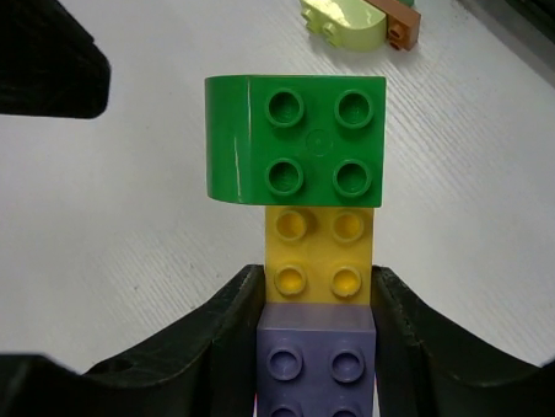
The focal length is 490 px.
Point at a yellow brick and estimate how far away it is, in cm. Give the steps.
Pixel: (318, 260)
Edge pixels: (265, 253), (371, 257)
Span in pixels = sqrt((371 - 265)^2 + (257 - 253)^2) = 106 px
True span: about 3.0 cm
Distance = focal length * true span / span in pixels = 490 * 3.0 / 106 = 13.9 cm
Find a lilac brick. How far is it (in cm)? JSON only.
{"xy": [314, 383], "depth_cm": 12.3}
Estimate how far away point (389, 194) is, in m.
0.284
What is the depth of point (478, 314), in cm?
27.0
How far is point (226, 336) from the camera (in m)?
0.092
